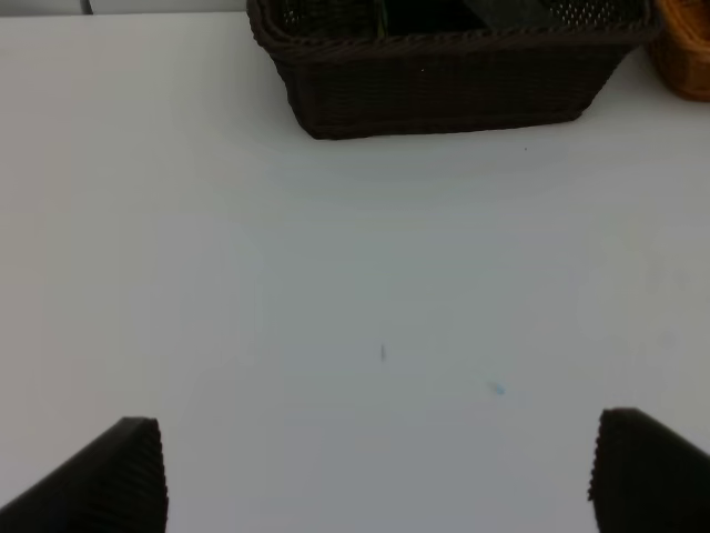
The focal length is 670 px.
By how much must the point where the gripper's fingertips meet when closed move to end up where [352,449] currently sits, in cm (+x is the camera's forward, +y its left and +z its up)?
(26.9, 0.9, -7.4)

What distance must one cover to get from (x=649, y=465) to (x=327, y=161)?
44.6 cm

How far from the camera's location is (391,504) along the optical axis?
37.6cm

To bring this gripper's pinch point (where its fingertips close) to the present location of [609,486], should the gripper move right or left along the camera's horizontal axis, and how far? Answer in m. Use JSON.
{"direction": "right", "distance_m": 0.039}

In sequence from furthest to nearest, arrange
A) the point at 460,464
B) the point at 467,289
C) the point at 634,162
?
the point at 634,162
the point at 467,289
the point at 460,464

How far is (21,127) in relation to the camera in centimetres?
52.6

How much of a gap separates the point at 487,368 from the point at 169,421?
197 mm

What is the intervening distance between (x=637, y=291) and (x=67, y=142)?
43.5 cm

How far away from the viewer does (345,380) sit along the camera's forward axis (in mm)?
419

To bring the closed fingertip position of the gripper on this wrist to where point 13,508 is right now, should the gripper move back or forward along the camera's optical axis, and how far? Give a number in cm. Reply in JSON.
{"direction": "back", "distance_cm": 3.5}

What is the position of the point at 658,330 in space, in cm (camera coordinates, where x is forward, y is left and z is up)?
(45.4, -19.9, -4.0)

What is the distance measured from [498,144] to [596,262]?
129 millimetres

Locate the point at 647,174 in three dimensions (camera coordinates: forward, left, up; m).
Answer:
(0.540, -0.228, 0.076)

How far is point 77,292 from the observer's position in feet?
1.456

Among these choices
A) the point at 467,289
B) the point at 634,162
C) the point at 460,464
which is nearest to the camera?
the point at 460,464

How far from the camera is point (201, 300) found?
0.446 m

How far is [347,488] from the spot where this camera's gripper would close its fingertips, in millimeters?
272

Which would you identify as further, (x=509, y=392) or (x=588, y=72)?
(x=588, y=72)

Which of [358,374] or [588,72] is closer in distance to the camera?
[358,374]

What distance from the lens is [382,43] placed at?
0.441 metres

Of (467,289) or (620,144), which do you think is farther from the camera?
(620,144)

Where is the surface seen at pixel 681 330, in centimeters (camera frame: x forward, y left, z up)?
(45.5, -21.5, -4.0)

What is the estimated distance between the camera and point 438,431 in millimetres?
403

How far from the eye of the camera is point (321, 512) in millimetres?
371

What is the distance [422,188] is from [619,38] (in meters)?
0.170

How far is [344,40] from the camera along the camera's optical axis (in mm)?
441
